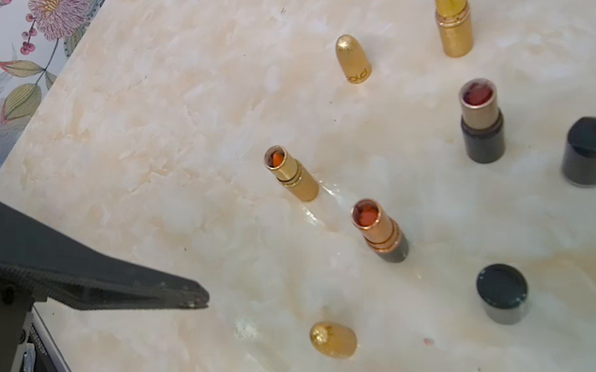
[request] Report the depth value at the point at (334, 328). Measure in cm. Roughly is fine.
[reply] Roughly 26 centimetres
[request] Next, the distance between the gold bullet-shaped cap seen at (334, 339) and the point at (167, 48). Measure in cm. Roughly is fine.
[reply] Roughly 35 centimetres
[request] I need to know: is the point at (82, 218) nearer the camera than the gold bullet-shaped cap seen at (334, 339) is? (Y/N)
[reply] N
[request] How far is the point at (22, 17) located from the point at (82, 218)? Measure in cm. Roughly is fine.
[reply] Roughly 31 centimetres
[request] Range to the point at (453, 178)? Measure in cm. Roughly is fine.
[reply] Roughly 30 centimetres
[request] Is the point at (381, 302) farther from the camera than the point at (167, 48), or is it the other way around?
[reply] The point at (167, 48)
